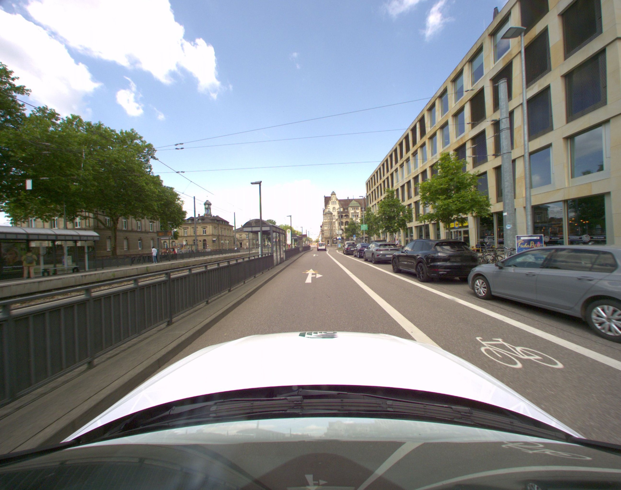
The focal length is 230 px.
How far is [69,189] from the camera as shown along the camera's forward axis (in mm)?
24081

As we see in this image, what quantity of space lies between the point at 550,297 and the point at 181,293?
7.06 metres

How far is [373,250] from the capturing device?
670 inches

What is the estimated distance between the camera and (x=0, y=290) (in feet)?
32.2

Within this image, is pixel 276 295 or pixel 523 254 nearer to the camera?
pixel 523 254

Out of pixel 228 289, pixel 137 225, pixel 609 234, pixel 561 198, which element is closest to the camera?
pixel 228 289

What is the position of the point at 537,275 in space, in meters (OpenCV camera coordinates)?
(4.47, 0.63, 4.65)

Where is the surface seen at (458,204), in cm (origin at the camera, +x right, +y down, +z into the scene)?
(855, -227, 1378)

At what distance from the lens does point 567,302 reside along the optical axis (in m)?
4.11

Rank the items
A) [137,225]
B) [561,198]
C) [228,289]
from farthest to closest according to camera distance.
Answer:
[137,225] → [561,198] → [228,289]

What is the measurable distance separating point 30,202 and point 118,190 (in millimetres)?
7618

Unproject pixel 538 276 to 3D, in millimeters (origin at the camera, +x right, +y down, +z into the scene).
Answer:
(4454, 650, 4625)

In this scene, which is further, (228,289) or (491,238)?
(491,238)

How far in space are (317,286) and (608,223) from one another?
16.2 m

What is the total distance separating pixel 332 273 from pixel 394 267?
3258mm

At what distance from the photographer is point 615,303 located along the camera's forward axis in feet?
11.5

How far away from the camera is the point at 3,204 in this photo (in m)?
22.2

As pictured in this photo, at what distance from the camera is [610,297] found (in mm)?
3589

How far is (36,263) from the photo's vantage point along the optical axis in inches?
531

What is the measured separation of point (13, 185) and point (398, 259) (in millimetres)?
28592

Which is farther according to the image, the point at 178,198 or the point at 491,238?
the point at 178,198

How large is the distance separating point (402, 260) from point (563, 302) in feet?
23.3

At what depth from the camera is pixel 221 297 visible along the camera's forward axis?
6.34m
